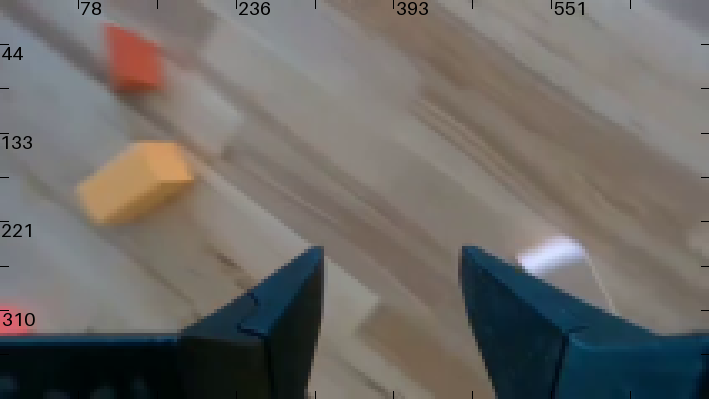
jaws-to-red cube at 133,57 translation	Left 15.9 centimeters; up 6.1 centimeters; forward 15.3 centimeters
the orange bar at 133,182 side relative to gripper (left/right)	Left
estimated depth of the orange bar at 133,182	22.3 centimeters
